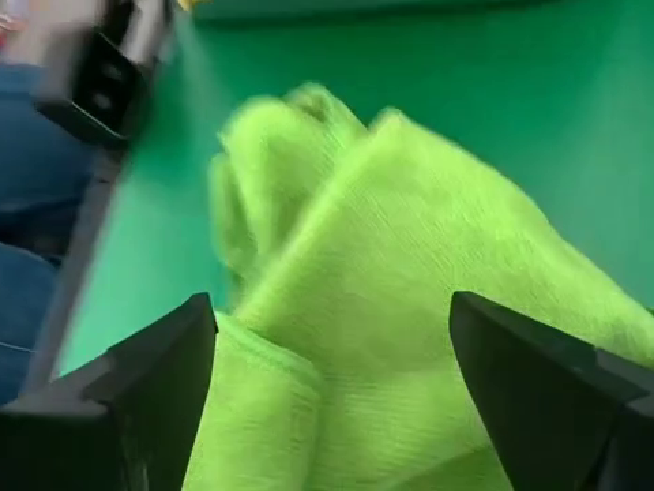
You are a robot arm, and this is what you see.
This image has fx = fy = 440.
Camera distance of the spot at (7, 21)?
About 167.0cm
Work out which of the spot at (175, 173) and the loose green towel at (427, 273) is closer to the camera.
The loose green towel at (427, 273)
Which lies at a shorter distance from the camera: the spot at (356, 329) or the spot at (157, 147)?
The spot at (356, 329)
